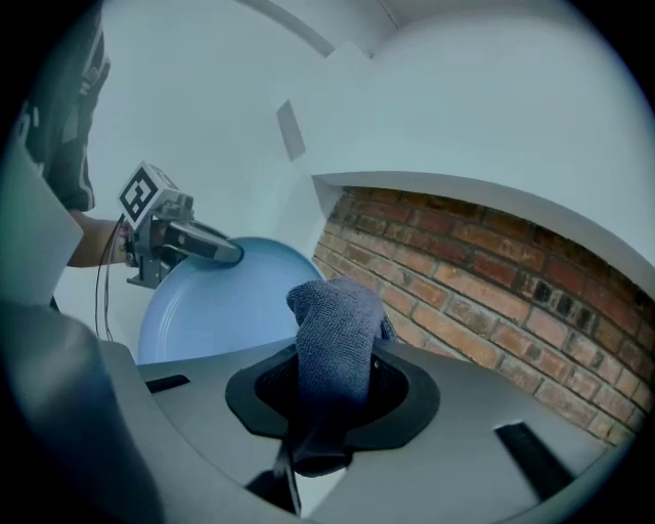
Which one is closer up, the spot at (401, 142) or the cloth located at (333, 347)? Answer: cloth located at (333, 347)
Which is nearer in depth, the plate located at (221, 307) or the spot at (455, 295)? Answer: plate located at (221, 307)
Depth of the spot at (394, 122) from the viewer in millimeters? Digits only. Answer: 318
